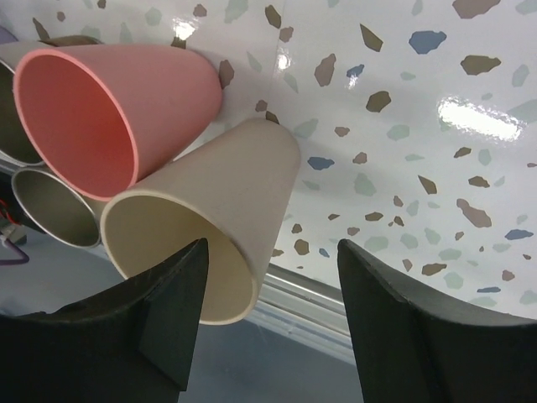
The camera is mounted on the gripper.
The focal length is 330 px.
[request] If this photo were mirrored by mistake, on which side of the tan cup at (224,193) would the red-pink cup at (109,112) appear, left or right?
Options: right | left
[reply] right
[request] To keep clear of the red-pink cup at (109,112), should the operator jog the gripper to the right or left, as seen in the camera image?
Options: left | right
[reply] right
